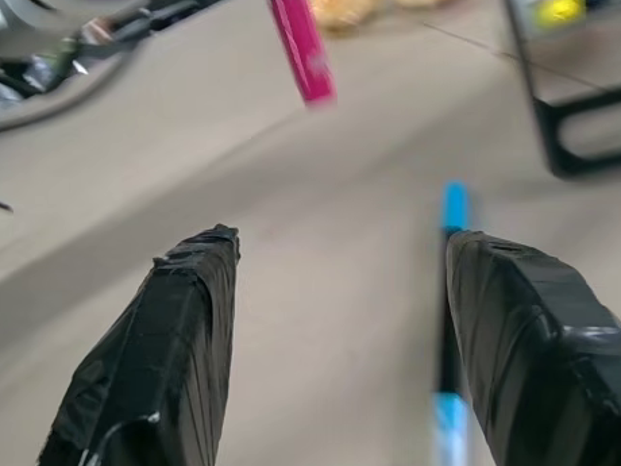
Input: Is the camera closer to the surface at column 404, row 101 than to the surface at column 2, row 355?
a) Yes
b) No
Output: b)
Input: Depth of the surface at column 429, row 300 from the viewer?
a) 15.8 cm
b) 22.3 cm
Output: b)
Input: Which of these two is further from the camera: the surface at column 328, row 378, the surface at column 365, row 204?
a) the surface at column 365, row 204
b) the surface at column 328, row 378
Output: a)
Input: what is distance between the surface at column 2, row 355 and the surface at column 446, row 80
a) 30.9 cm
b) 53.3 cm
Output: a)
Input: Would the surface at column 208, row 431 be farther from the viewpoint than the surface at column 446, row 80?
a) No
b) Yes
Output: a)
Input: How far from the surface at column 208, row 431 is the surface at column 404, row 101?
a) 29.3 cm
b) 14.3 cm
c) 123.8 cm
d) 60.3 cm
Output: a)
